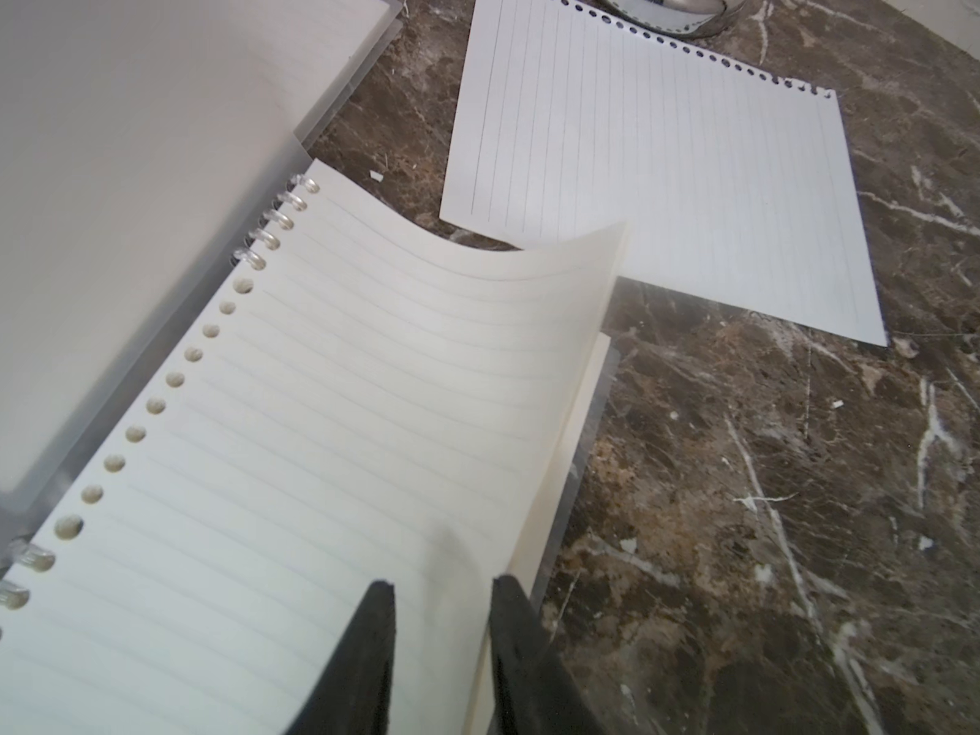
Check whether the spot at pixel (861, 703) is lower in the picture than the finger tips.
Yes.

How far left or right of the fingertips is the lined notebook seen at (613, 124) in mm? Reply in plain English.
Best guess: 94 millimetres right.

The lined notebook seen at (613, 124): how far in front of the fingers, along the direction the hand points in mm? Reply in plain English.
200 millimetres along the approach axis.

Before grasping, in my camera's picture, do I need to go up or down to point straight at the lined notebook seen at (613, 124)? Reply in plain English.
Shift up.

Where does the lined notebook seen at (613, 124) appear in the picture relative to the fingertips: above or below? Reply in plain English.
In the picture, the lined notebook seen at (613, 124) is above the fingertips.

